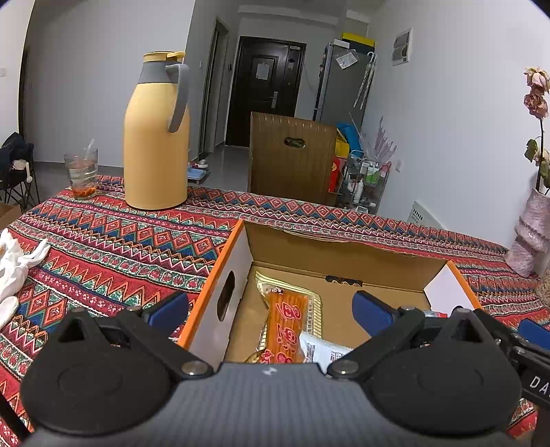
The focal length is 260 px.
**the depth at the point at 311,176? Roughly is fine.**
approximately 111cm

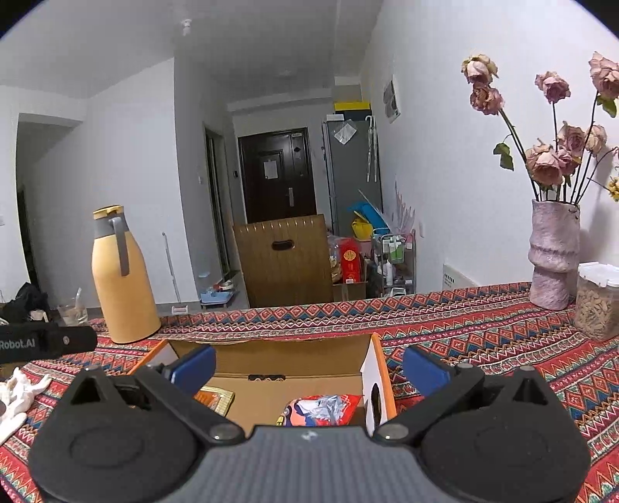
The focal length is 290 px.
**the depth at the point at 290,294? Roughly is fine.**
approximately 121cm

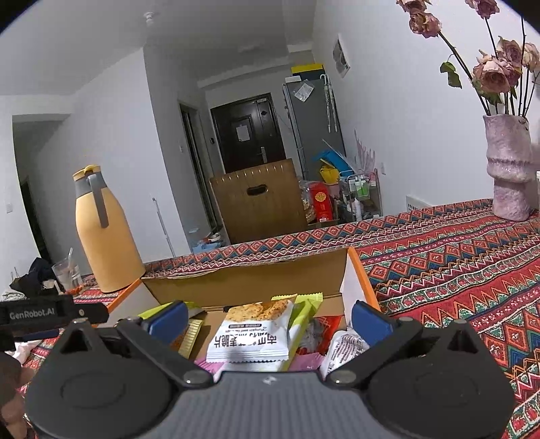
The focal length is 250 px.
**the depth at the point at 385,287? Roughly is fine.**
approximately 32cm

